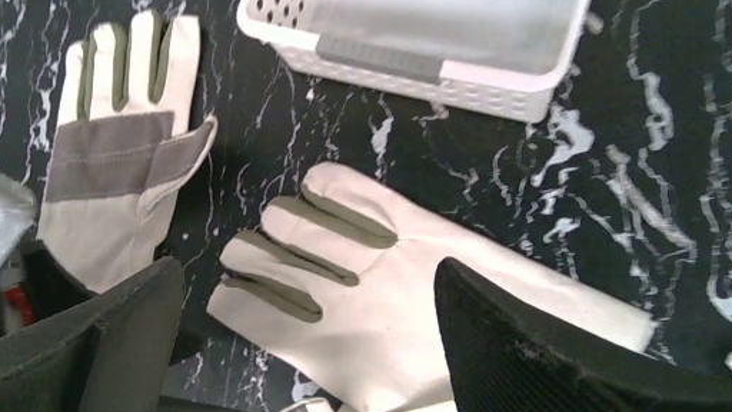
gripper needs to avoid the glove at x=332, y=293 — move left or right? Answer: Left
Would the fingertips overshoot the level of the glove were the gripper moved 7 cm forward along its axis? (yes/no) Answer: No
